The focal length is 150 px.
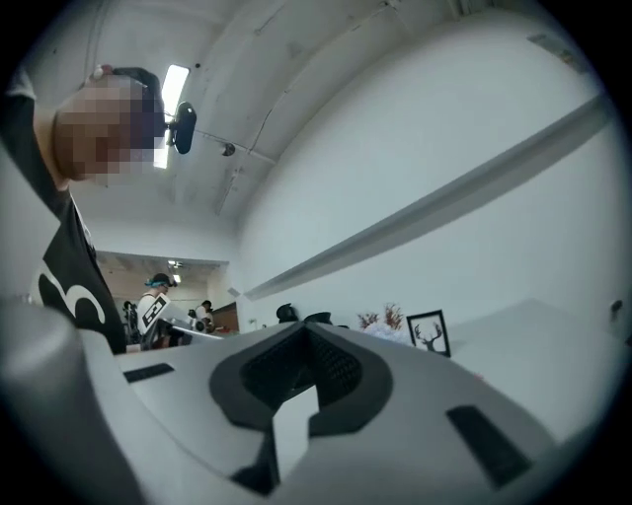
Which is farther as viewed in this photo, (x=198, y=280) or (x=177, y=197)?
(x=198, y=280)

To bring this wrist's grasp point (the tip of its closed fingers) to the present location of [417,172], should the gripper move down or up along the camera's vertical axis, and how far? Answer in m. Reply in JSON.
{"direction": "up", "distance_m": 0.502}

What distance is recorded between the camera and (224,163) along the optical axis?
6.141ft

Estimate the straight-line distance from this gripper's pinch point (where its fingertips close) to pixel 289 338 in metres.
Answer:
0.019

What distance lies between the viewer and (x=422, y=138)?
639 millimetres

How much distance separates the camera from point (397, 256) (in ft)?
2.923

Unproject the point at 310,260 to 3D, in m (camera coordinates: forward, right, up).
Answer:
(1.337, 0.006, -0.086)

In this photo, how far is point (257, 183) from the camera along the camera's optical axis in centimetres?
229.4

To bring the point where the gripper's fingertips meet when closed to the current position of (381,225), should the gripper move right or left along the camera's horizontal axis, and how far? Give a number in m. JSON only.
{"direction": "right", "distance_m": 0.474}

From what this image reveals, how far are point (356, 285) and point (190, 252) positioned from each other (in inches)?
104.68

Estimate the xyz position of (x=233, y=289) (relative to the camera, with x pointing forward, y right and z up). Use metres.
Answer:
(2.461, -1.362, -0.683)

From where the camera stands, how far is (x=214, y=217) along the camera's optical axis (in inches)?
105.52

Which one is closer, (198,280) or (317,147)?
(317,147)

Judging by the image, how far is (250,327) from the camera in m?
2.290

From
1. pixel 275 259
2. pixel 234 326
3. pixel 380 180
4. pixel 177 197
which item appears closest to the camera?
pixel 380 180

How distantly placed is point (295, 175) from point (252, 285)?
5.452 ft

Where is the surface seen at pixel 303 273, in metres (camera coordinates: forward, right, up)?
(1.559, -0.065, -0.236)

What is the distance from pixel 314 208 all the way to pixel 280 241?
0.577 metres

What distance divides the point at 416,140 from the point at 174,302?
21.184ft

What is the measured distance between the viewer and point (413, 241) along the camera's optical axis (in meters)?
0.822

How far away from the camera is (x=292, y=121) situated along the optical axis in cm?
146.0

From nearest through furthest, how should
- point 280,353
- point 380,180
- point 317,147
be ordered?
point 280,353 → point 380,180 → point 317,147

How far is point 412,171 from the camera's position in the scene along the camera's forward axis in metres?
0.700

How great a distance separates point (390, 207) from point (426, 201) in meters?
0.213

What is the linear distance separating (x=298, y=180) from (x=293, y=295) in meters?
1.276

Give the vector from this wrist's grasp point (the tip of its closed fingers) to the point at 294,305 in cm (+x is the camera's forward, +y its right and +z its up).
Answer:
(152.2, -16.3, -55.9)

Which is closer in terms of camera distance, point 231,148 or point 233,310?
point 231,148
